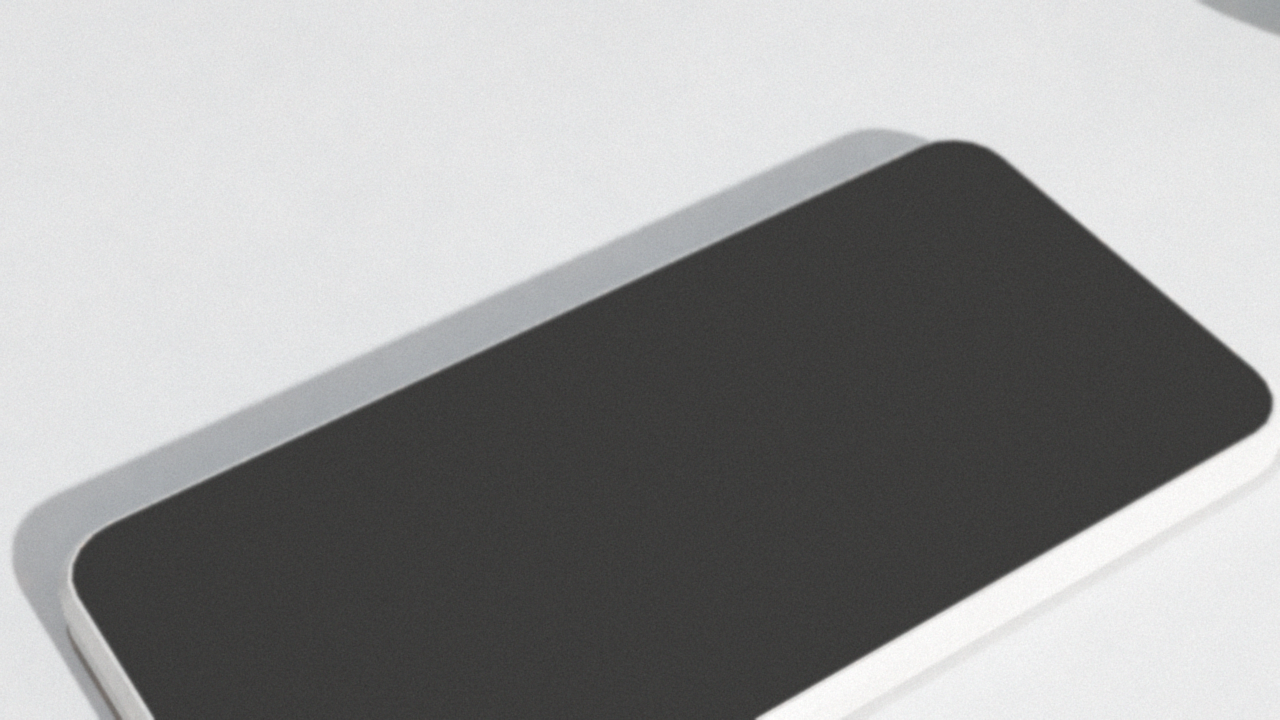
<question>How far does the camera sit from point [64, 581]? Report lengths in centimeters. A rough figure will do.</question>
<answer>28</answer>
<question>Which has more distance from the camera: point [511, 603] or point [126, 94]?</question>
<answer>point [126, 94]</answer>
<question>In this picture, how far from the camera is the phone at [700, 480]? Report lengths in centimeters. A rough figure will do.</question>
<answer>29</answer>
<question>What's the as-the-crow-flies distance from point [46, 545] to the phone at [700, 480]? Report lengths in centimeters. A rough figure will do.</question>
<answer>9</answer>
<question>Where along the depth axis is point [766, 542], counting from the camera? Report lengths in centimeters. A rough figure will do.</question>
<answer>28</answer>
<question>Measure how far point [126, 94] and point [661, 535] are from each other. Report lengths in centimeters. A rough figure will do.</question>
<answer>13</answer>
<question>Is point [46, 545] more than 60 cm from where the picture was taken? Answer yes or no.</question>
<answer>no</answer>
